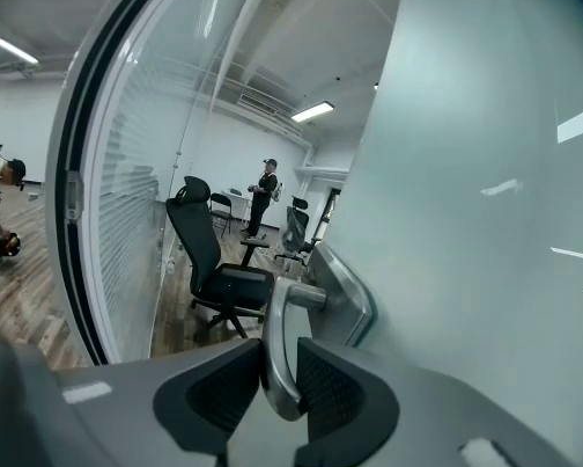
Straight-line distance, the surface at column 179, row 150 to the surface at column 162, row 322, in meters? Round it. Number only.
1.22
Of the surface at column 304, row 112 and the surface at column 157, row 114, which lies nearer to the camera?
surface at column 157, row 114
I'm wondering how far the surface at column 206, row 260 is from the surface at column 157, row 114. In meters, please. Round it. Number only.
0.81
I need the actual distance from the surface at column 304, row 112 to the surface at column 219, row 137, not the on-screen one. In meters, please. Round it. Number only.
1.88
